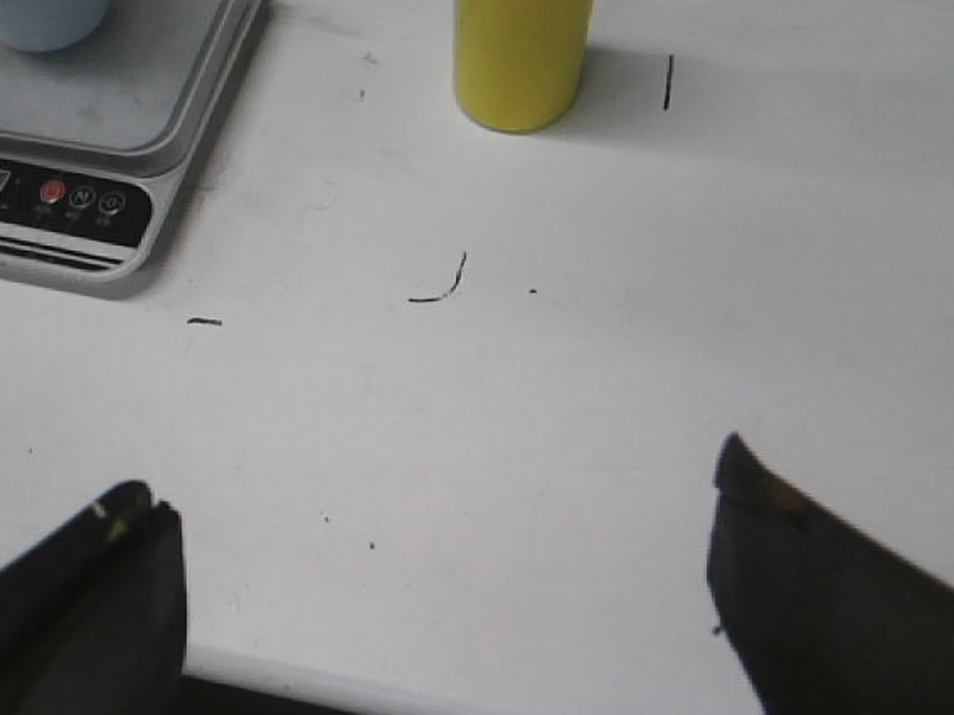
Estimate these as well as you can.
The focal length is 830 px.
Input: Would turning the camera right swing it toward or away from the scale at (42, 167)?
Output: Away from.
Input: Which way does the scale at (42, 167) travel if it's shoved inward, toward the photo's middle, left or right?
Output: Right.
